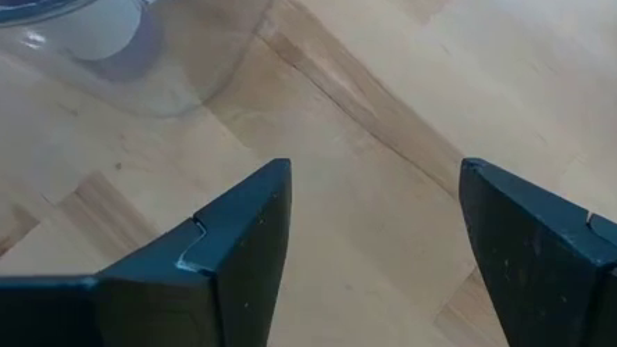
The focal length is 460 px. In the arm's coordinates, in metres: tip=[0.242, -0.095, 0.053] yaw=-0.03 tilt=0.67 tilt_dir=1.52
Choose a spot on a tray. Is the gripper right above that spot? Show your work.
Tray: pixel (178, 11)
Where the gripper would land: (368, 209)
Error right in the picture: about -0.078 m
Error up in the picture: about 0.081 m
Picture right, in the arm's axes = (cos(yaw), sin(yaw)) = (cos(-0.03), sin(-0.03)) = (1.000, -0.030)
Picture up, in the arm's axes = (-sin(yaw), cos(yaw)) = (0.030, 1.000)
Move = error right * picture right + error up * picture up = -0.078 * (1.000, -0.030) + 0.081 * (0.030, 1.000) = (-0.076, 0.083) m
New position = tip + move = (0.242, -0.095) + (-0.076, 0.083) = (0.166, -0.012) m
Length of the move = sqrt((-0.076)^2 + 0.083^2) = 0.113 m
Lined up (within 0.02 m)? 0.113 >= 0.02, so no
